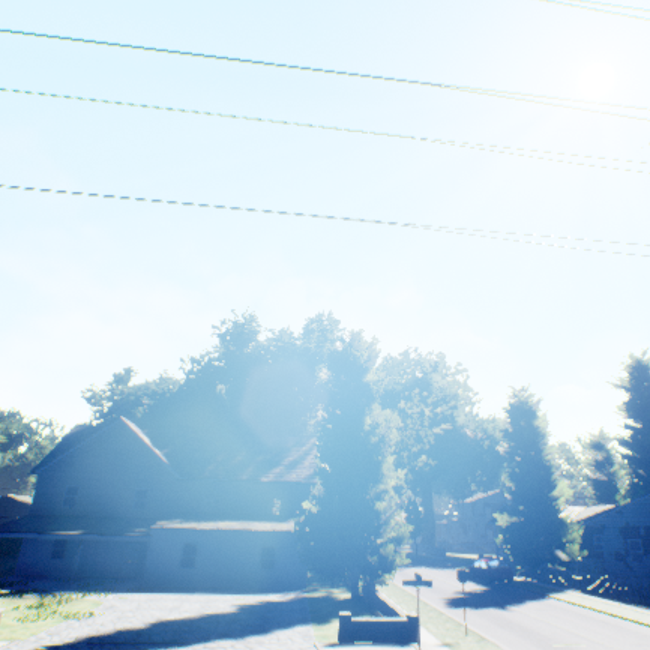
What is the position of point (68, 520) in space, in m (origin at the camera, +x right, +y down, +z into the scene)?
(-17.90, 13.94, 34.43)

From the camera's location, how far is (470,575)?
38.4 meters

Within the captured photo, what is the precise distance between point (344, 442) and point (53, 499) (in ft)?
77.3

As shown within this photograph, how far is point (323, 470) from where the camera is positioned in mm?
28542

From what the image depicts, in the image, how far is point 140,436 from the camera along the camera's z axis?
125 ft

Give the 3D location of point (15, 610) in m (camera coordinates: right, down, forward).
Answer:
(-13.77, 12.93, 22.01)

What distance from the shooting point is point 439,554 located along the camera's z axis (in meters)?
63.3

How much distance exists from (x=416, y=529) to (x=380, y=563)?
43.3 meters

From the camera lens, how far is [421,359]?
74567mm

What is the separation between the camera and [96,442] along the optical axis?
38161 millimetres

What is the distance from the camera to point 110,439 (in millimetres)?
38298

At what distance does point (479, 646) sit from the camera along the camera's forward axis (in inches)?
647

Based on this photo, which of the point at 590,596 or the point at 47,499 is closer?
the point at 590,596

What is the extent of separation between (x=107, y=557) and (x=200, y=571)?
8.98 m

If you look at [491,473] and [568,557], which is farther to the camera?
[491,473]

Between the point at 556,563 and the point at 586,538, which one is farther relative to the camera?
the point at 586,538

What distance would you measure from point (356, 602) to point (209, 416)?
3164 centimetres

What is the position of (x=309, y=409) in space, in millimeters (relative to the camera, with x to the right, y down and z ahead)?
(-1436, 9054, 49644)

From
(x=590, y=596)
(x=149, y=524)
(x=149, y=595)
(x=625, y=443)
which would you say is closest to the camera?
(x=149, y=595)

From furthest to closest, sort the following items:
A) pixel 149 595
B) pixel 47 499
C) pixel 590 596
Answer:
pixel 47 499 > pixel 590 596 > pixel 149 595

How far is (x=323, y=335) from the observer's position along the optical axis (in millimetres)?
54975

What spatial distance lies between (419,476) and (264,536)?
49551 millimetres

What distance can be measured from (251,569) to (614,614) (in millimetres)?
20875
